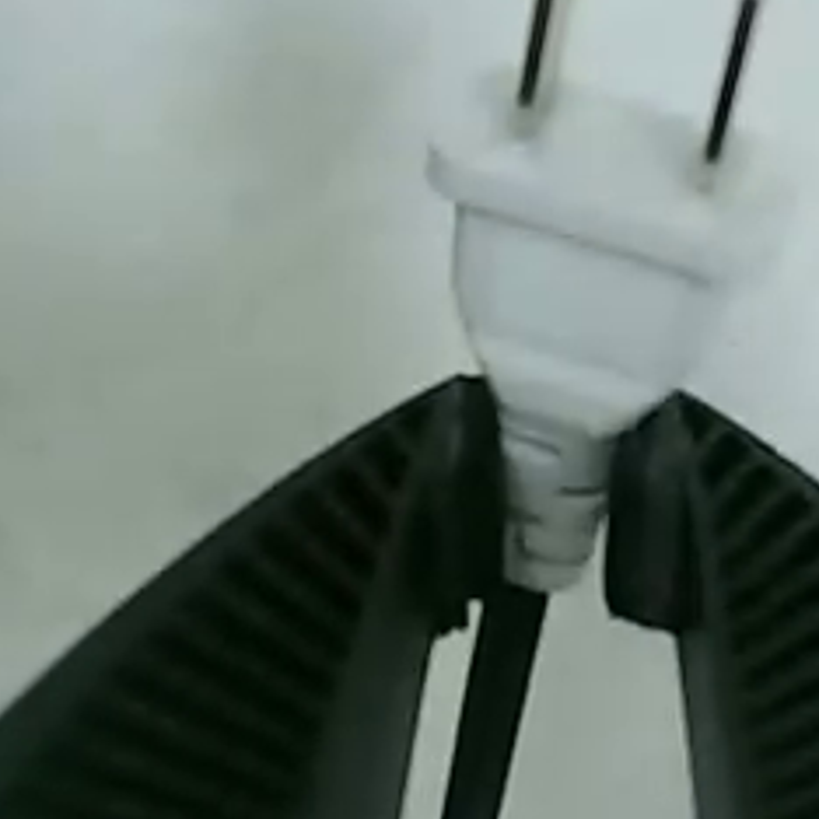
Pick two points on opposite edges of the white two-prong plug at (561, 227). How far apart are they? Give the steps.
Real size ≈ 2.4 cm
Edges: (431, 157), (714, 310)
Size in pixels = sqrt((714 - 431)^2 + (310 - 157)^2) = 322 px
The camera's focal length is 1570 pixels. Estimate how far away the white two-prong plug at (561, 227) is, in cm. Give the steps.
Distance from the camera = focal length * real size / size in pixels = 1570 * 2.4 / 322 = 11.7 cm
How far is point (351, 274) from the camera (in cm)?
16.4
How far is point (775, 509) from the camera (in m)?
0.114
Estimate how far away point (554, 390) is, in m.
0.124
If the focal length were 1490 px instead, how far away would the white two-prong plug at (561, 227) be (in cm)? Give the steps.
Distance from the camera = focal length * real size / size in pixels = 1490 * 2.4 / 322 = 11.1 cm
